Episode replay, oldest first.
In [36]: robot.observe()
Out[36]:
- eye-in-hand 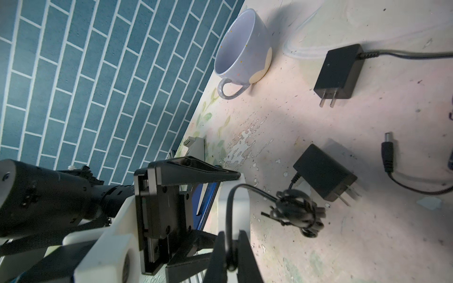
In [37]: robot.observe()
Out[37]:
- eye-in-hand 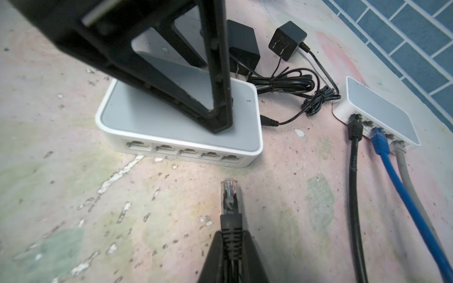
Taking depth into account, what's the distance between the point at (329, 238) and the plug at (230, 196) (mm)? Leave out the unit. 91
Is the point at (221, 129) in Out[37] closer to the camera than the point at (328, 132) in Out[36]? yes
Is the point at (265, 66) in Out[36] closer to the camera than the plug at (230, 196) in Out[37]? no
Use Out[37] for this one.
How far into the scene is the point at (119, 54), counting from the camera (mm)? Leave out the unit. 65
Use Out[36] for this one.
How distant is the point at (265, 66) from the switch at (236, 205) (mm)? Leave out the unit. 275
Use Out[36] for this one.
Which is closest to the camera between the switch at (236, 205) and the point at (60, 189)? switch at (236, 205)
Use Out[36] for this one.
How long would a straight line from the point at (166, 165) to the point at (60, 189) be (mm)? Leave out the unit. 96
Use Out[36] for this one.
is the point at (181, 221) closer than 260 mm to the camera yes
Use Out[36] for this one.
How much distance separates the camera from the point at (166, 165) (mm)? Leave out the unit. 152
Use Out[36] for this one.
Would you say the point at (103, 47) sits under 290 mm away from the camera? no
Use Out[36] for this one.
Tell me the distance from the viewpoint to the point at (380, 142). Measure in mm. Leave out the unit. 157
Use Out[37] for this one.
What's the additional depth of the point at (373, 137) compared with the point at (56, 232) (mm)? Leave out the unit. 109
